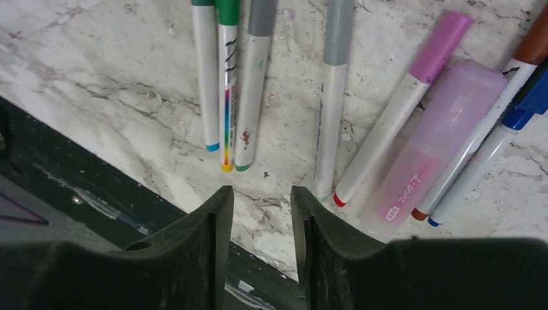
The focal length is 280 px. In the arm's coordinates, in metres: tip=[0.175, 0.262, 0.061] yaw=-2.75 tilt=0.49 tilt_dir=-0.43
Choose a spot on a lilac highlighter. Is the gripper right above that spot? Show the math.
Lilac highlighter: at (446, 129)
Going straight down, the gripper lands at: (289, 149)
Error right in the image: about 0.083 m
Error up in the image: about 0.035 m
Image right, in the arm's axes = (cos(yaw), sin(yaw)) = (cos(-2.75), sin(-2.75)) = (-0.924, -0.382)
Image up, in the arm's axes = (-sin(yaw), cos(yaw)) = (0.382, -0.924)
Move = error right * image right + error up * image up = 0.083 * (-0.924, -0.382) + 0.035 * (0.382, -0.924) = (-0.063, -0.064) m
Target = tip + move = (0.175, 0.262) + (-0.063, -0.064) = (0.112, 0.198) m
Length of the move = sqrt((-0.063)^2 + (-0.064)^2) = 0.090 m
Lined up (within 0.02 m)? 0.090 >= 0.02, so no
